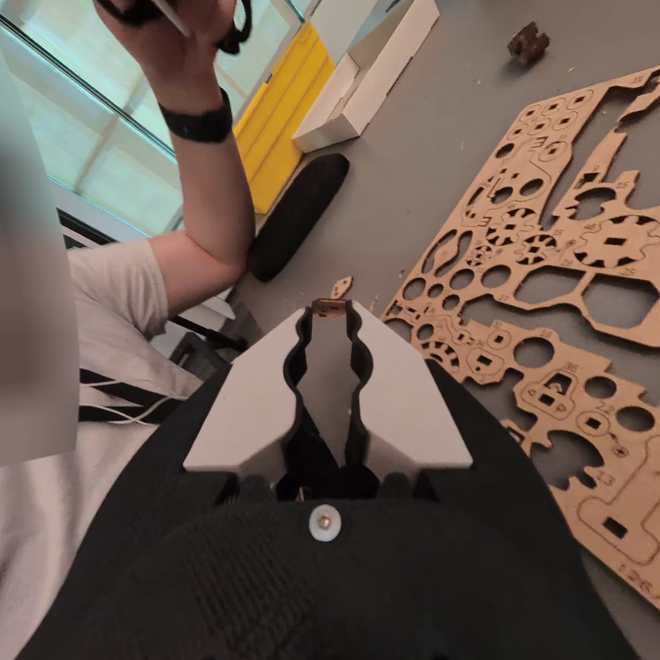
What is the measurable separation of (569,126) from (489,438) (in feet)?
0.548

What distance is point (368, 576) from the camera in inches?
1.72

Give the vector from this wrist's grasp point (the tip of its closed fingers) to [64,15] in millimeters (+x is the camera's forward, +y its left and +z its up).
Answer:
(1681, 1758, 2070)

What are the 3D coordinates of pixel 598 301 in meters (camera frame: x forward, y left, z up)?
(0.103, -0.100, 0.010)

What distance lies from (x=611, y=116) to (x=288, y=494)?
25.0 cm

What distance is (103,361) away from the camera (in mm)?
278

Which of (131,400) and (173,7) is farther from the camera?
(131,400)

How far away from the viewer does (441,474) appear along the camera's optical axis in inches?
2.43

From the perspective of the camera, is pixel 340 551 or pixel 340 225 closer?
pixel 340 551

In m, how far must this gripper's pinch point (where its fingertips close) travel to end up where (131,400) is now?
0.230

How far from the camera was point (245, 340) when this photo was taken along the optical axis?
2218mm

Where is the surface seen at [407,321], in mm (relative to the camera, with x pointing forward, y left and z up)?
(160, -45, 5)

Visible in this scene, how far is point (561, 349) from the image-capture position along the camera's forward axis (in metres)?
0.102

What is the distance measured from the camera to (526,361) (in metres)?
0.111

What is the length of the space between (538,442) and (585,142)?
0.145 meters

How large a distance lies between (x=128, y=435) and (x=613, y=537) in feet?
1.026

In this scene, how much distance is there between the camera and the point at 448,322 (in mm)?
140

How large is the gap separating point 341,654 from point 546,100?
9.52 inches

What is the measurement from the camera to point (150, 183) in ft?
7.724

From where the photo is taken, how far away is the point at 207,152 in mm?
288

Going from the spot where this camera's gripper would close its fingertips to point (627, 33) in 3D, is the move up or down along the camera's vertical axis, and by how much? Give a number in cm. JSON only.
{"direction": "up", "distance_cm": 14.0}

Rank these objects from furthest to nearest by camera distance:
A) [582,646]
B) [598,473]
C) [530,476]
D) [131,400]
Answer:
1. [131,400]
2. [598,473]
3. [530,476]
4. [582,646]

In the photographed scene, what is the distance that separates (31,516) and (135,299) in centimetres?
24.5

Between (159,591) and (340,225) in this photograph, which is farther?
(340,225)

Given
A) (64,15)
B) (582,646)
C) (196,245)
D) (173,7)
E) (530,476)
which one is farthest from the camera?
(64,15)

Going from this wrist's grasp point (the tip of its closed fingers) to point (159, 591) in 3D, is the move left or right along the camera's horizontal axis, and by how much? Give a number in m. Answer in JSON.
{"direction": "left", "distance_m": 0.025}

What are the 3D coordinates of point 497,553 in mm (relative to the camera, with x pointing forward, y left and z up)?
(46, -28, -37)
